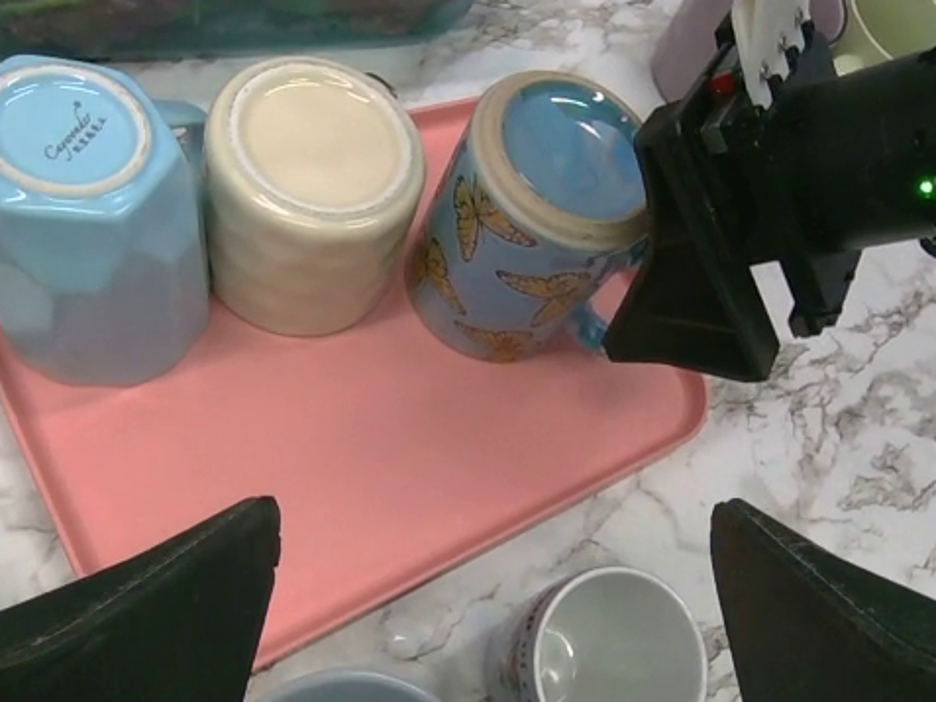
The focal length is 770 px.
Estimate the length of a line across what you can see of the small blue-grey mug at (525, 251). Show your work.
Actual span ≈ 13.2 cm
Edge pixels: (477, 357), (601, 88)
Span in pixels = √((601 − 477)² + (357 − 88)²) = 296 px
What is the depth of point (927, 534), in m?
0.46
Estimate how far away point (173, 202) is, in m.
0.25
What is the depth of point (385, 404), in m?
0.36
